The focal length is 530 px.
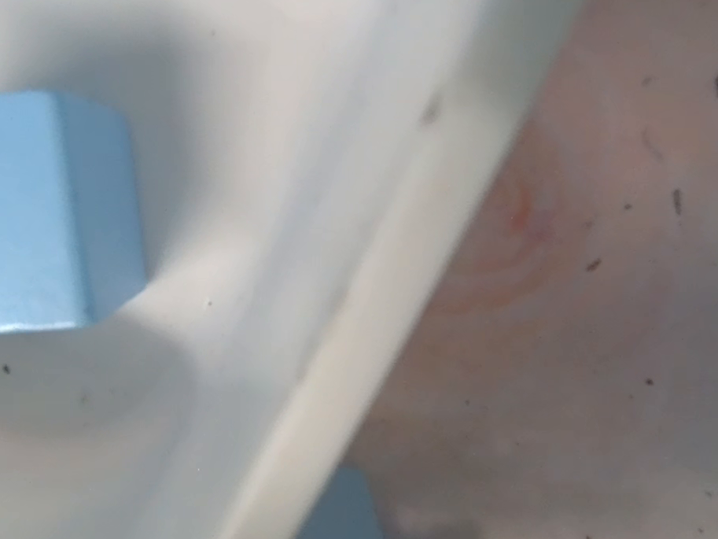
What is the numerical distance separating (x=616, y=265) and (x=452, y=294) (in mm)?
32

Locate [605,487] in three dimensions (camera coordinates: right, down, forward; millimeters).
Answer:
(51, 43, 120)

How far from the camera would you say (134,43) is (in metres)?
0.09

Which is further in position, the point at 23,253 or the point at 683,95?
the point at 683,95

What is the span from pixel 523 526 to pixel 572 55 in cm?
8.9

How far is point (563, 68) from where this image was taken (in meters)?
0.11

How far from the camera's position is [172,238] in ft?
0.31

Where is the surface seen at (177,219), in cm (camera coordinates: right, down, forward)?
(-3.4, -0.9, 9.5)

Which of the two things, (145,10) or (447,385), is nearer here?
(145,10)

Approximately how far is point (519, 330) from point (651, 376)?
2.9cm

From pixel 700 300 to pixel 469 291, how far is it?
4.6 centimetres

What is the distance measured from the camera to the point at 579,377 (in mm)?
116

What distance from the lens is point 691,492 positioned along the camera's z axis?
0.12 meters

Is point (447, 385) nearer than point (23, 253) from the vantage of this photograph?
No

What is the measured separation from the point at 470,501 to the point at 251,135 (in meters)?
0.08

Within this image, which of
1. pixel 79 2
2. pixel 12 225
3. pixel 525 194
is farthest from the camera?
pixel 525 194

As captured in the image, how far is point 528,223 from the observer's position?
0.11 metres

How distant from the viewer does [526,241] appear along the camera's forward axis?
0.11m

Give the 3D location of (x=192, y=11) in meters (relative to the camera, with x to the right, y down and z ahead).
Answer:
(-0.029, -0.041, 0.090)

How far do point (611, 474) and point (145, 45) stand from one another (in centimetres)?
12.2

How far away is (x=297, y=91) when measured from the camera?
9.5 cm

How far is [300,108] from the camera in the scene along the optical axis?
0.10 metres

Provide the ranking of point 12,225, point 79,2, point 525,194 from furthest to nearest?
point 525,194 > point 79,2 > point 12,225
